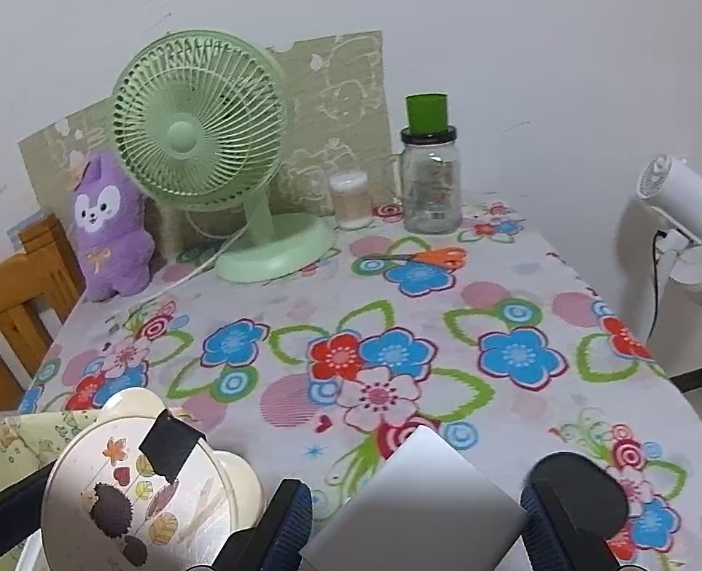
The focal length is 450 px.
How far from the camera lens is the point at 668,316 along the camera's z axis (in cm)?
94.3

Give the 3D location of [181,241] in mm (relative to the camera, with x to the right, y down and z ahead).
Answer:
(-283, -82, 718)

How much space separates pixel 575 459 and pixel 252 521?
9.19 inches

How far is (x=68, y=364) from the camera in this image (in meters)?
0.51

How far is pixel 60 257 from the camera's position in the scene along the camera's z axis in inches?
25.48

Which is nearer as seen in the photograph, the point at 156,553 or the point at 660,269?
the point at 156,553

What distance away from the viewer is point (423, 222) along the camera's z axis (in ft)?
1.95

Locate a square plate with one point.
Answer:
(416, 529)

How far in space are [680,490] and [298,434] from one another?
0.983 feet

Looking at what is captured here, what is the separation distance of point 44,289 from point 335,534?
2.618 feet

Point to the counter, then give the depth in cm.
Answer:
(420, 329), 43.3 cm

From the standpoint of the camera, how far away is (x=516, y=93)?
64.8 cm

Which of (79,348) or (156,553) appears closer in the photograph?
(156,553)

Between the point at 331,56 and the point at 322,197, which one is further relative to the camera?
the point at 322,197

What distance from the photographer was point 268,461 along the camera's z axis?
0.33 meters

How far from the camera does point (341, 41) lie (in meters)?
0.59

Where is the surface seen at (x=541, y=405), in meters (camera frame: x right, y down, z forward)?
(0.151, 0.093, 0.325)

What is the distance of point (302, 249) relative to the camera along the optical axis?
59.2 cm

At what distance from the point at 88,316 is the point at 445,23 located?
2.225 ft
